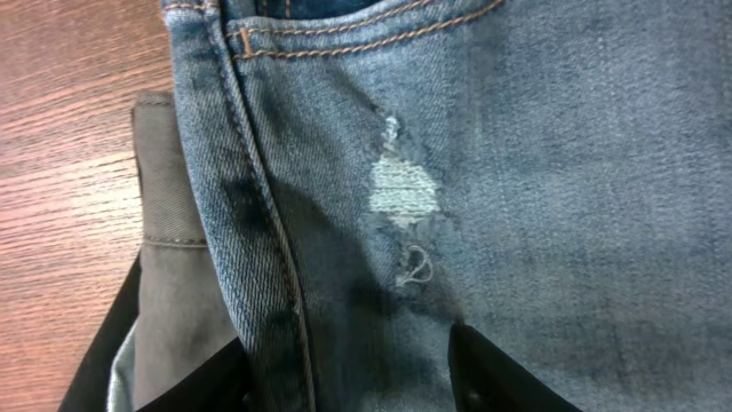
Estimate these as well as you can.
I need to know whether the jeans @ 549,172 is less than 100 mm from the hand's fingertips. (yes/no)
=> Yes.
